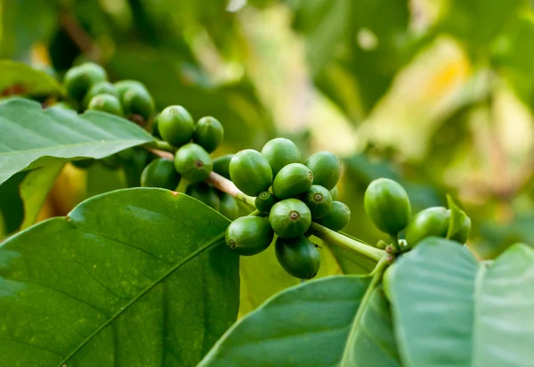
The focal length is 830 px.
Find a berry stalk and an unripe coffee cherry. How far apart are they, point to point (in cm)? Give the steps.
Berry stalk: at (346, 242), depth ≈ 21.6 cm
Unripe coffee cherry: at (387, 206), depth ≈ 21.2 cm
Offset in the image plane ≈ 1.4 cm
Depth offset = 21.6 - 21.2 = 0.4 cm
Total distance = √(offset in the image plane² + depth offset²) = √(1.4² + 0.4²) = 1.5 cm
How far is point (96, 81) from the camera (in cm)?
29.0
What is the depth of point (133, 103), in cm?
27.9
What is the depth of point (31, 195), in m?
0.274
